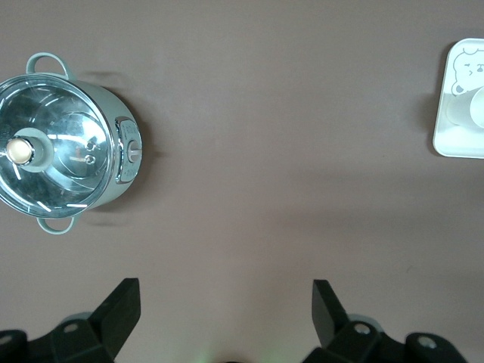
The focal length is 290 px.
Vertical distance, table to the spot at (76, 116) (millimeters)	80
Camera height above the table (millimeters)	608
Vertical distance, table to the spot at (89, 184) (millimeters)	81
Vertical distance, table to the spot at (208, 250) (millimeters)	0
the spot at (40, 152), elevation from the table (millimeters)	166
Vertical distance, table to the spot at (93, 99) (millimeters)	120
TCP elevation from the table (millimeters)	457
